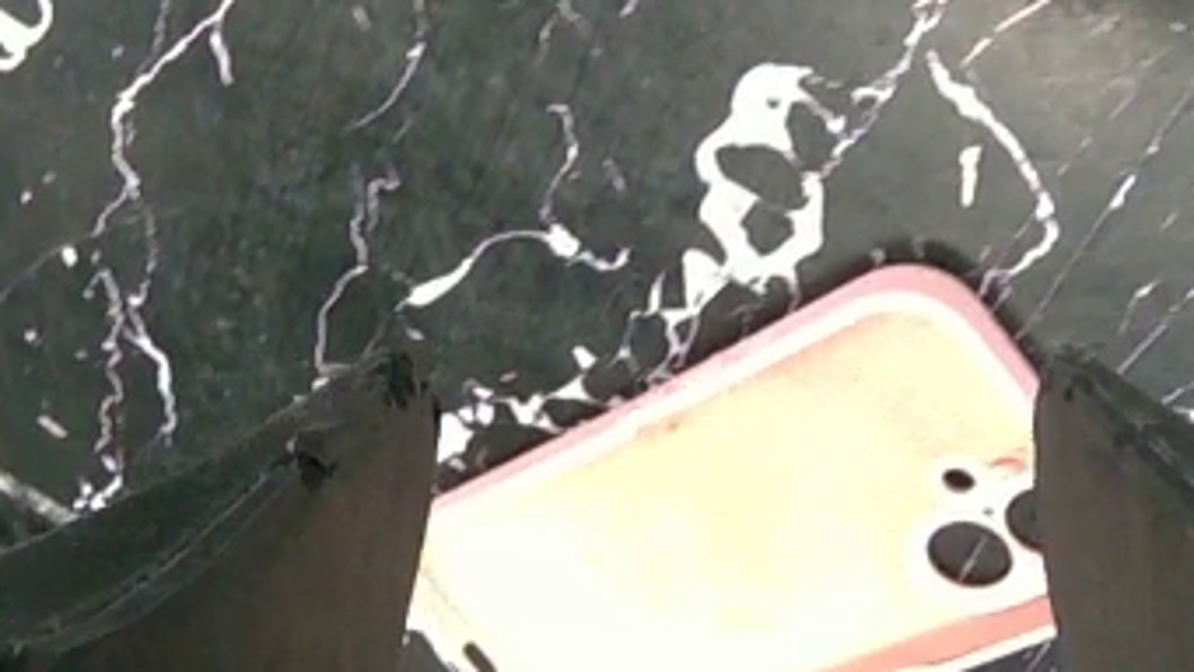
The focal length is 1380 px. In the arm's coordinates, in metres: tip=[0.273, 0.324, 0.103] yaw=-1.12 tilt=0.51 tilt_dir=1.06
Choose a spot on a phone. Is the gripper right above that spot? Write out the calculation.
Phone: pixel (786, 537)
Where the gripper would land: (896, 97)
Gap right in the image ≈ -0.016 m
Gap up in the image ≈ -0.095 m
Image right, in the arm's axes = (cos(yaw), sin(yaw)) = (cos(-1.12), sin(-1.12)) = (0.436, -0.900)
Image up, in the arm's axes = (-sin(yaw), cos(yaw)) = (0.900, 0.436)
Move = gap right × image right + gap up × image up = -0.016 × (0.436, -0.900) + (-0.095) × (0.900, 0.436) = (-0.092, -0.027) m
Target = tip + move = (0.273, 0.324) + (-0.092, -0.027) = (0.181, 0.297) m
Length of the move = √((-0.092)² + (-0.027)²) = 0.096 m
Lined up (within 0.02 m)? 0.096 ≥ 0.02, so no
